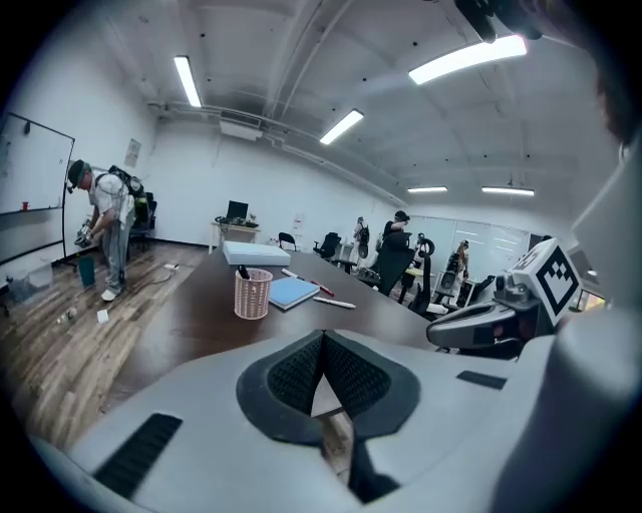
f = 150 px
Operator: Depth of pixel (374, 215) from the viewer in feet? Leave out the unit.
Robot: 17.2
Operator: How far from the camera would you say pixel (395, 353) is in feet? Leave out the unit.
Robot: 0.2
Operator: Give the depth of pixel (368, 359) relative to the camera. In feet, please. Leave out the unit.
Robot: 0.2
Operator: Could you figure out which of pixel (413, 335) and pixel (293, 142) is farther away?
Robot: pixel (293, 142)
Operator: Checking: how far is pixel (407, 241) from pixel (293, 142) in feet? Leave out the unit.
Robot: 12.4
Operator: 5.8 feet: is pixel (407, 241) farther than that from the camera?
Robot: no
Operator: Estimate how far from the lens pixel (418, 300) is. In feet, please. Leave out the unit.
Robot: 4.5
